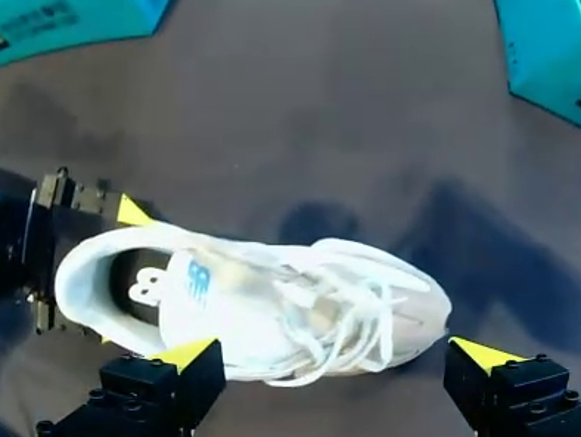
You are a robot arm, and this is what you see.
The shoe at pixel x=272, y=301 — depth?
16.8 cm

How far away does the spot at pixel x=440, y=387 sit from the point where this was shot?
25.7 cm

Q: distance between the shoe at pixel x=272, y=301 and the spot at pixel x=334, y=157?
15.0 cm

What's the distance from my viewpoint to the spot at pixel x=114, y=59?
27.4 cm

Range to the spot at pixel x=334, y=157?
26.9 cm

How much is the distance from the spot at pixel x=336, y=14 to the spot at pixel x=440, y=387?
40.7 cm

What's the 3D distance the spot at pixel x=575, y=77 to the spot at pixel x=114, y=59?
49.3 cm

